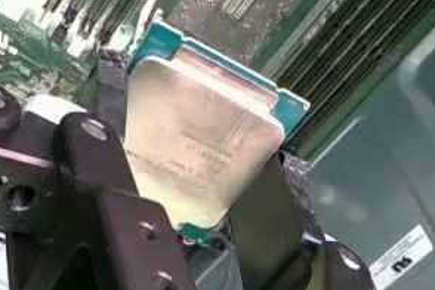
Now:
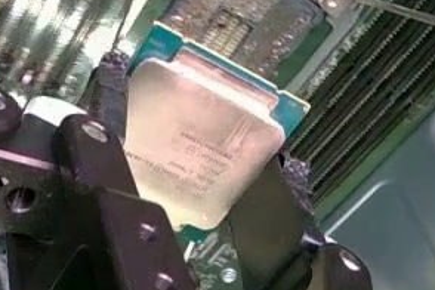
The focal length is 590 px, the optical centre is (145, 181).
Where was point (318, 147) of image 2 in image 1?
[310, 89]
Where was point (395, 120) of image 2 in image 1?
[370, 68]
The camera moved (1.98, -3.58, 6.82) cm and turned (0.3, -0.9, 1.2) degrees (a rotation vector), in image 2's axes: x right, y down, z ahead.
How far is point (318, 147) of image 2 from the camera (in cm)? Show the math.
In image 1: (310, 89)
Lens distortion: small
Corrected for the turn = (310, 89) rotated by (-0.3, 0.9, -1.2) degrees = (318, 88)
Parallax in y = 88 - 147 = -59 px
Pixels from centre = 88 - 181 = -93 px
Depth = (focal length * move down - pixels from centre * move ahead) / parallax = (590 * (-3.58) - (-93) * 6.82) / (-59) = (-2112.2 - (-634.26)) / (-59) = -1477.94 / (-59) = 25.0 cm
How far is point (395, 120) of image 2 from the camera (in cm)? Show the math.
In image 1: (370, 68)
Lens distortion: small
Corrected for the turn = (370, 68) rotated by (-0.3, 0.9, -1.2) degrees = (378, 66)
Parallax in y = 66 - 120 = -54 px
Pixels from centre = 66 - 181 = -115 px
Depth = (focal length * move down - pixels from centre * move ahead) / parallax = (590 * (-3.58) - (-115) * 6.82) / (-54) = (-2112.2 - (-784.3)) / (-54) = -1327.9 / (-54) = 24.6 cm
